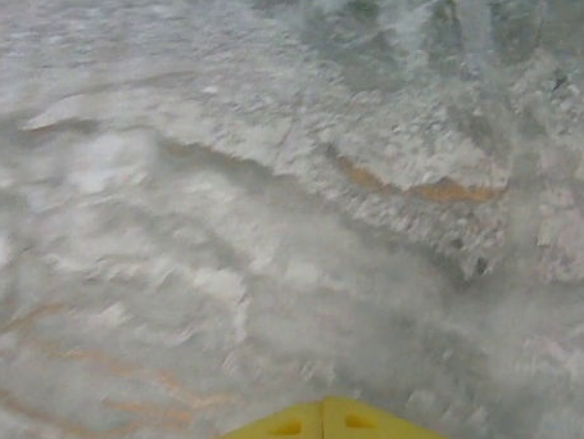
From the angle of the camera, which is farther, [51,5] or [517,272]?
[51,5]

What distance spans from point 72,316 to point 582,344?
0.115 m

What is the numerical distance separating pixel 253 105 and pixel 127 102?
3.3cm

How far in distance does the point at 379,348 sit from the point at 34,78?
112 millimetres

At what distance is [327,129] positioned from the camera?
0.377ft

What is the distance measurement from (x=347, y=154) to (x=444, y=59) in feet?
0.099

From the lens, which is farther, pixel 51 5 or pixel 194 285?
pixel 51 5

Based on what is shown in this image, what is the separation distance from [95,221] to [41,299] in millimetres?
24

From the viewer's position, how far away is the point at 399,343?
0.342 feet

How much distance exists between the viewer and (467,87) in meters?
0.109

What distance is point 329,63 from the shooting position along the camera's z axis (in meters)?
0.117

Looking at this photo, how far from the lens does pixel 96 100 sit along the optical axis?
0.130 metres

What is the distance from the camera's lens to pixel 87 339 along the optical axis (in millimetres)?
122

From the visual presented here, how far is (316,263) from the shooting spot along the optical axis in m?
0.111

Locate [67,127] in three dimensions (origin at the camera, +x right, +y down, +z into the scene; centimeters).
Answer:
(-5.7, -2.3, 13.1)

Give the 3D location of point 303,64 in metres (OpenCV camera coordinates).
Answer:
(0.003, -0.036, 0.118)

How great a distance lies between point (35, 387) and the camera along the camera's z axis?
4.85 inches

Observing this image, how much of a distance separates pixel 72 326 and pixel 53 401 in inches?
0.72

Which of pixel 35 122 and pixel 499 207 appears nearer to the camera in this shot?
pixel 499 207

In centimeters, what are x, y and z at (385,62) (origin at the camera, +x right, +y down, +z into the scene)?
(2.1, -3.6, 11.4)

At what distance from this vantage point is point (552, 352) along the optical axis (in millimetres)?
97
